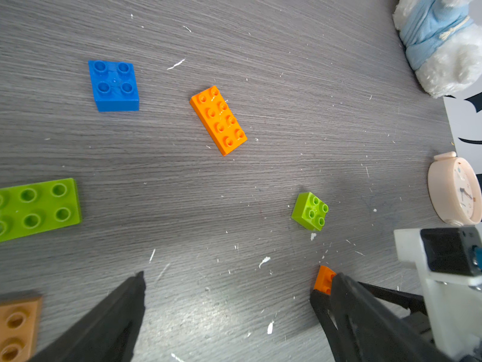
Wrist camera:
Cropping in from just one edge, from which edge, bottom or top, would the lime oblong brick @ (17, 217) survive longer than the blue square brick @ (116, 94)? Top.
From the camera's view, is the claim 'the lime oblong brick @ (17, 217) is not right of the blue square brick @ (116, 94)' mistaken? No.
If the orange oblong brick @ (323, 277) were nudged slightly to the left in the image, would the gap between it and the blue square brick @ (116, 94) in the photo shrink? Yes.
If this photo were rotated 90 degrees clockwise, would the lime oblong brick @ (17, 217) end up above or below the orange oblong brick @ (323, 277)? Above.
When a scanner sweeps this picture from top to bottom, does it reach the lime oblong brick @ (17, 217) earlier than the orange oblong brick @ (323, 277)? Yes.
